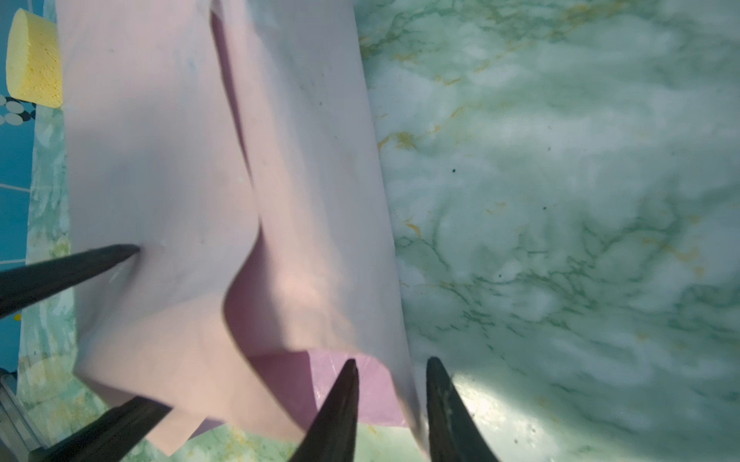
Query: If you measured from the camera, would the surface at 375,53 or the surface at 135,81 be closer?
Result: The surface at 135,81
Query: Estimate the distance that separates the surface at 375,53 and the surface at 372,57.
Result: 0.2 cm
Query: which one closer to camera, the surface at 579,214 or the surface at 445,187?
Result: The surface at 579,214
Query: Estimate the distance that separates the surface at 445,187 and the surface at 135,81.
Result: 12.7 cm
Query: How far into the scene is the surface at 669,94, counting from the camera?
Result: 9.0 cm
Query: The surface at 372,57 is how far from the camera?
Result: 14.1 cm
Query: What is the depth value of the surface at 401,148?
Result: 13.2 cm
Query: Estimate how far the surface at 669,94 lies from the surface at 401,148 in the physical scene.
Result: 10.1 cm
